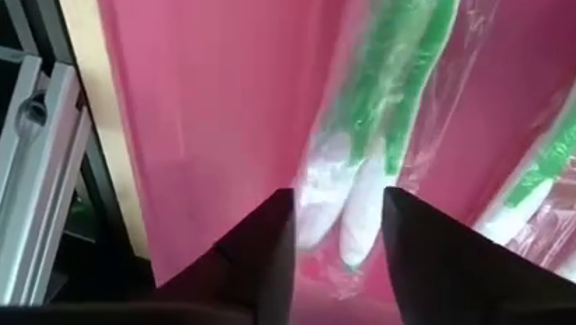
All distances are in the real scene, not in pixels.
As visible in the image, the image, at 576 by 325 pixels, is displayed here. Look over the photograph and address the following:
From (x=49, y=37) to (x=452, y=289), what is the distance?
0.139 metres

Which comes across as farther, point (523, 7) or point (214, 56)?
point (214, 56)

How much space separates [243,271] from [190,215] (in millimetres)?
99

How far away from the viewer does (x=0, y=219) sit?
151 mm

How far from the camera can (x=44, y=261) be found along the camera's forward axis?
160 millimetres

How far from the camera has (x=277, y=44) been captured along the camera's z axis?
115 millimetres

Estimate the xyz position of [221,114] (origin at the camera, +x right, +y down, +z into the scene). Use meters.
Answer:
(-0.020, -0.015, 0.136)

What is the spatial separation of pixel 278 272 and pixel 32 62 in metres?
0.121

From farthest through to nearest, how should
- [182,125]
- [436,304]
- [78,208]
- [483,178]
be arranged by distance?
[78,208]
[182,125]
[483,178]
[436,304]

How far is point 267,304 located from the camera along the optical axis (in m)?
0.071

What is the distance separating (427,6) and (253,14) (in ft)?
0.140

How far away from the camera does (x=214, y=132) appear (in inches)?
5.56

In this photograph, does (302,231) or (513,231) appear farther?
(302,231)

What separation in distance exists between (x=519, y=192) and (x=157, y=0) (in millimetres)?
106

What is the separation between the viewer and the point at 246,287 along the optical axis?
2.50 inches

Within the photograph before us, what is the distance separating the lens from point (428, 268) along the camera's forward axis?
0.259 feet

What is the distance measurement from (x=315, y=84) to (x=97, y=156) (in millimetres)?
102

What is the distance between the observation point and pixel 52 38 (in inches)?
5.70

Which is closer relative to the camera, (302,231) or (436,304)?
(436,304)

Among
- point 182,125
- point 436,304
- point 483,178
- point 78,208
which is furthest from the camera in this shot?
point 78,208

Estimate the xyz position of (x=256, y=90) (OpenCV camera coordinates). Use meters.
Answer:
(-0.009, -0.020, 0.127)

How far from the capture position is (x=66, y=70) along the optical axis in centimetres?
15.0

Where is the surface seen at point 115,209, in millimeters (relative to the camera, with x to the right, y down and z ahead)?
(-74, 20, 201)
